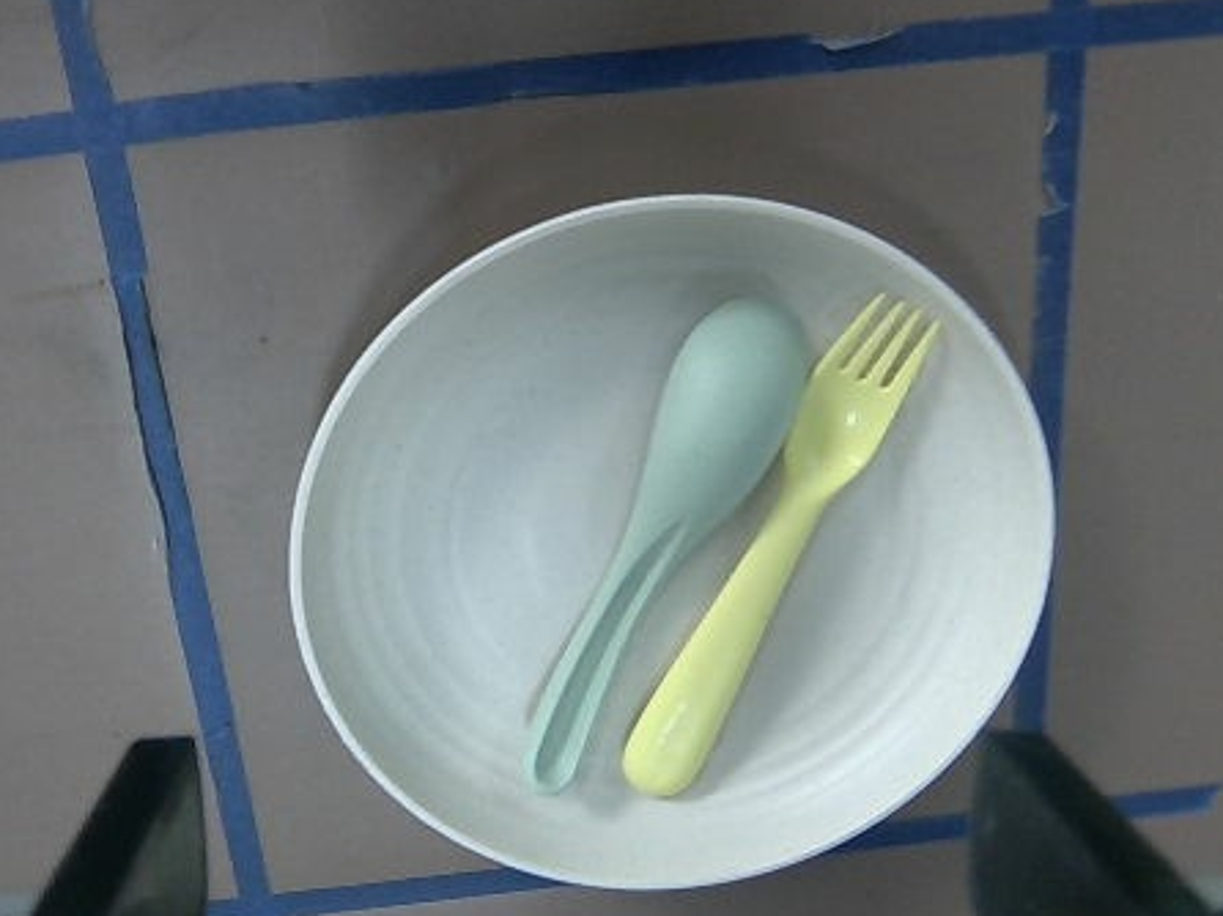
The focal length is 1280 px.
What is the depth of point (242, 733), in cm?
37.3
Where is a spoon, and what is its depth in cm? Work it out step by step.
Pixel: (736, 377)
Edge pixels: (563, 785), (768, 306)
Span in the image = √((768 − 563)² + (785 − 306)²) = 521 px
True span ≈ 14.3 cm
Depth = focal length × true span / span in the image = 1280 × 14.3 / 521 = 35.1 cm
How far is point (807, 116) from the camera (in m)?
0.319
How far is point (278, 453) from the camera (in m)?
0.343
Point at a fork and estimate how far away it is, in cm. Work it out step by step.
Pixel: (859, 388)
Edge pixels: (639, 787), (903, 303)
Span in the image = √((903 − 639)² + (787 − 303)²) = 551 px
True span ≈ 15.4 cm
Depth = focal length × true span / span in the image = 1280 × 15.4 / 551 = 35.8 cm
